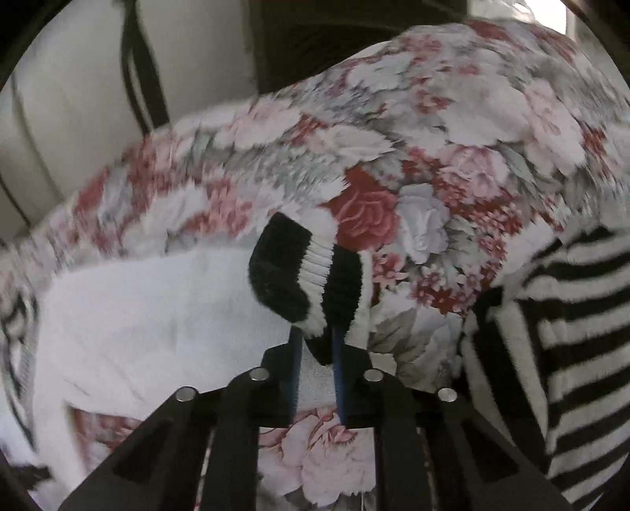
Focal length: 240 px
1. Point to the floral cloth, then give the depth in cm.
(x=453, y=157), 18.9 cm
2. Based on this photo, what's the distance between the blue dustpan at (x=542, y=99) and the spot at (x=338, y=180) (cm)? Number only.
Blue dustpan not found.
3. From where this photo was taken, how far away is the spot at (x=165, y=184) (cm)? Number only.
18.8
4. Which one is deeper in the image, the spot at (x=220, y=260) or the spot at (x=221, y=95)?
spot at (x=221, y=95)
